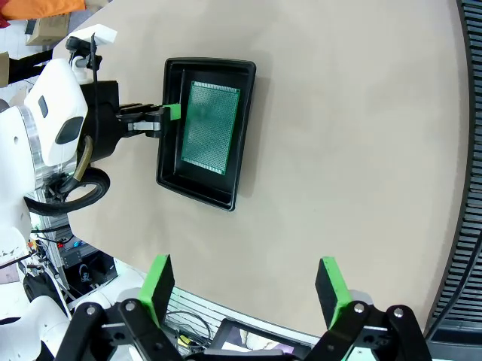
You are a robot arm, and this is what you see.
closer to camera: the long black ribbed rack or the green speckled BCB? The long black ribbed rack
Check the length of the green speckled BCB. 11.8 centimeters
